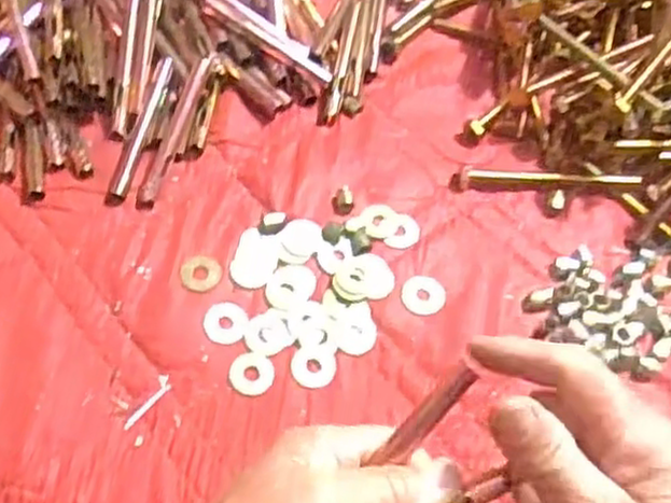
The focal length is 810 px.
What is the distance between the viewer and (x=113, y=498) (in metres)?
0.364

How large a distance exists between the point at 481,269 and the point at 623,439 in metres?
0.165

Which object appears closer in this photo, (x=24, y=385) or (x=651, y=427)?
(x=651, y=427)

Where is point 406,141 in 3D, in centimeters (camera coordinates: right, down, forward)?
(4.2, -6.6, 48.8)

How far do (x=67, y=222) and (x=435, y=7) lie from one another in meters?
0.279

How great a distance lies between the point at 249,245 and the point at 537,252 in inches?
6.30

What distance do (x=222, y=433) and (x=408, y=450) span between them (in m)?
0.111

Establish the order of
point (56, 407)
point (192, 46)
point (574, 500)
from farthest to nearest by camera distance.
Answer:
point (192, 46) → point (56, 407) → point (574, 500)

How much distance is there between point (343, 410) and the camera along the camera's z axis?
0.393 m

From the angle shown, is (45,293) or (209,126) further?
(209,126)

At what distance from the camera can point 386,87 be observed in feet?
1.670

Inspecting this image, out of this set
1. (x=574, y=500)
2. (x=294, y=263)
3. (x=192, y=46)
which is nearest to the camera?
(x=574, y=500)

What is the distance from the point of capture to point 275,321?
16.38 inches

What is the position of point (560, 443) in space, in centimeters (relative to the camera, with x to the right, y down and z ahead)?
(7.8, 6.7, 29.0)

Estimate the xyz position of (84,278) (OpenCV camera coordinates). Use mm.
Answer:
(-131, 14, 414)

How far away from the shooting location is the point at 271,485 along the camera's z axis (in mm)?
279

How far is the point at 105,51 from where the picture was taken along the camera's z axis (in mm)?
468

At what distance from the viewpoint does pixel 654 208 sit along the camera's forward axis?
0.467 metres

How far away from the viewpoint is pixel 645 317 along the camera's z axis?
43.8 centimetres

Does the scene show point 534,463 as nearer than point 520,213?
Yes

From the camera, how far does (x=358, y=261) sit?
43.7cm

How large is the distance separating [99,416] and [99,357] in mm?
31

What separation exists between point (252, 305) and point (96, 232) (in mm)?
95
